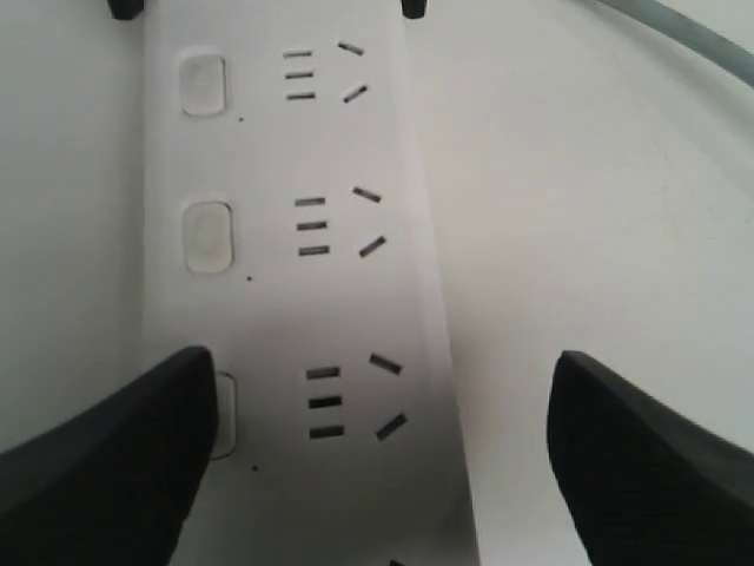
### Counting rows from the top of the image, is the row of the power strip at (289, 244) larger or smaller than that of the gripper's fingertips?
Smaller.

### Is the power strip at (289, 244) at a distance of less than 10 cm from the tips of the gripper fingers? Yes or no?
Yes.

